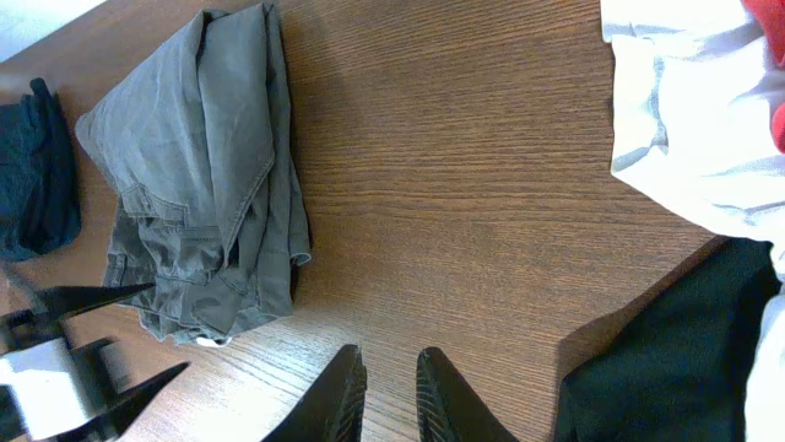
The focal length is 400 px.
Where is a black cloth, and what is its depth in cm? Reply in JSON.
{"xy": [39, 198], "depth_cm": 55.7}
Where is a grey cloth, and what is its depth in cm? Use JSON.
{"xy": [218, 102], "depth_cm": 30.5}
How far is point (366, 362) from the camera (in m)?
0.310
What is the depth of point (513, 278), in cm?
24.0
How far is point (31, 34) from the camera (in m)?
0.605
